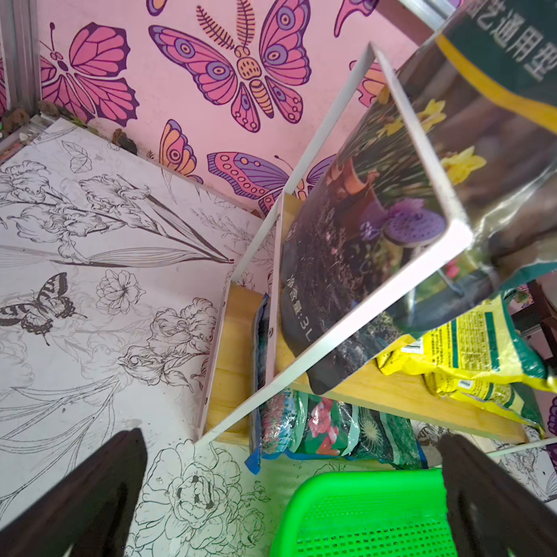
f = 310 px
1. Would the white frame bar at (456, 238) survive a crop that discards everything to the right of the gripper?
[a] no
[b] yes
a
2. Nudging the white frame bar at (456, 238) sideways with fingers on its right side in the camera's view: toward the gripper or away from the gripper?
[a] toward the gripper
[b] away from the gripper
a
